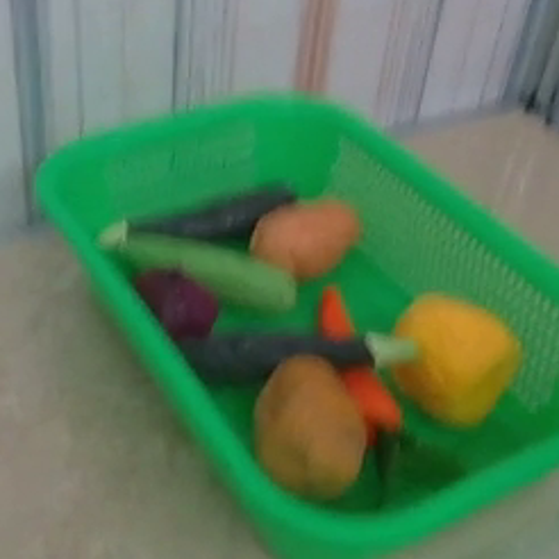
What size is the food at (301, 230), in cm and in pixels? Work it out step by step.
Physical size ≈ 6.5 cm
Edge pixels: (267, 214), (347, 253)
Apparent size = √((347 − 267)² + (253 − 214)²) = 89 px
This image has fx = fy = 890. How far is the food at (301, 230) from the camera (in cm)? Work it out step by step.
Distance from the camera = focal length × physical size / apparent size = 890 × 6.5 / 89 = 65.0 cm
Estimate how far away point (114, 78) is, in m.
0.717
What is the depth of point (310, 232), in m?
0.636
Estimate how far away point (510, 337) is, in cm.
53.3
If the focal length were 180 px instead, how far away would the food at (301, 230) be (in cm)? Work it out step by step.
Distance from the camera = focal length × physical size / apparent size = 180 × 6.5 / 89 = 13.1 cm
